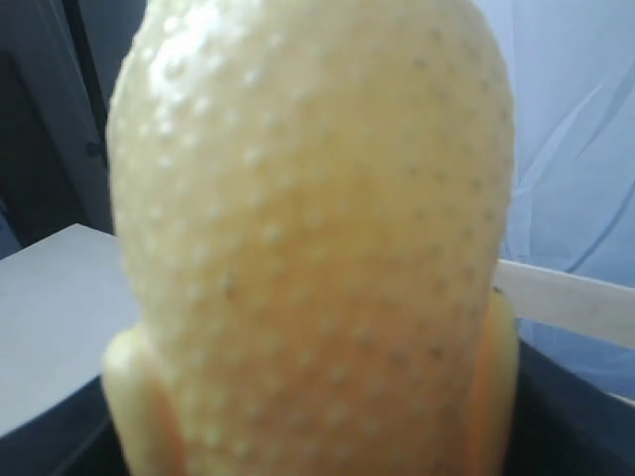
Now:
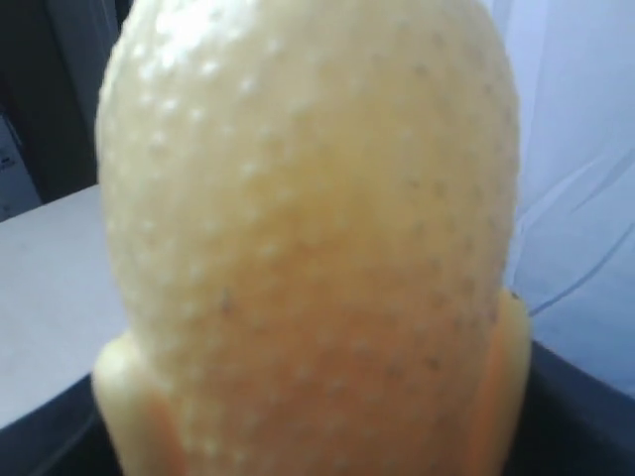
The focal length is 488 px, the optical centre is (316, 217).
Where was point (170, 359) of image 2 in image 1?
moved
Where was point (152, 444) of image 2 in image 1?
moved
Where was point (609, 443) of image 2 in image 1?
on the gripper
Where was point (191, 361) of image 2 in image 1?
moved
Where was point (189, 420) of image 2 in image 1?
moved
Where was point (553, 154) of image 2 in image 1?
[547, 95]
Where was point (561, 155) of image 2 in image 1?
[556, 94]
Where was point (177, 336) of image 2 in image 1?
moved
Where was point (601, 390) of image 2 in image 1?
on the gripper
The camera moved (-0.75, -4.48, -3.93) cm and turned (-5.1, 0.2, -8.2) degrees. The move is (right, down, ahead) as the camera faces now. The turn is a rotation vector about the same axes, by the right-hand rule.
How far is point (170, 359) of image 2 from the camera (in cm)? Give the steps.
Same point in image 1: it moved, so can't triangulate
Depth by eye ≈ 6.8 cm
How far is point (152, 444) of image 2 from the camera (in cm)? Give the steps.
Same point in image 1: it moved, so can't triangulate
Depth by eye ≈ 7.0 cm
